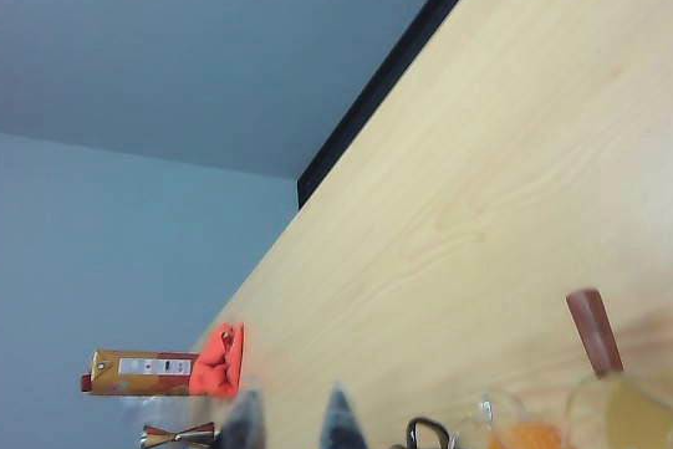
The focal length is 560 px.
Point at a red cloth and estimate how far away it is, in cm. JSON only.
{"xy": [219, 363], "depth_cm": 103.3}
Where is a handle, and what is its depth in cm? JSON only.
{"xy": [586, 307], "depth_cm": 31.6}
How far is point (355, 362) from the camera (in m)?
0.633
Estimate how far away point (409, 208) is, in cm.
57.9
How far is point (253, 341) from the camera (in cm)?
96.5
